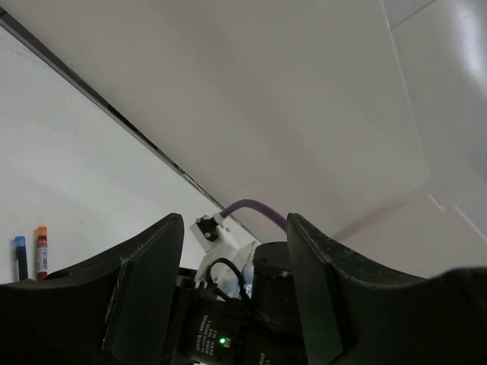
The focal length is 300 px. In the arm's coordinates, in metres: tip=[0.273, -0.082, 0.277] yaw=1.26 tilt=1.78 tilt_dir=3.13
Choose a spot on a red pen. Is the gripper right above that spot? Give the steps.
Red pen: at (42, 230)
Where the gripper would land: left of the picture
Gap right in the picture ≈ -0.037 m, after correcting for the viewing angle (in raw pixels, the point is right of the landing spot)
Gap up in the picture ≈ 0.155 m
Picture right, in the arm's axes = (cos(yaw), sin(yaw)) = (cos(1.26), sin(1.26)) = (0.306, 0.952)
Picture up, in the arm's axes = (-sin(yaw), cos(yaw)) = (-0.952, 0.306)
Move = gap right × picture right + gap up × picture up = -0.037 × (0.306, 0.952) + 0.155 × (-0.952, 0.306) = (-0.159, 0.012) m
Target = tip + move = (0.273, -0.082) + (-0.159, 0.012) = (0.114, -0.070) m
Distance to move = √((-0.159)² + 0.012²) = 0.159 m
Lined up (within 0.02 m)? 0.159 ≥ 0.02, so no
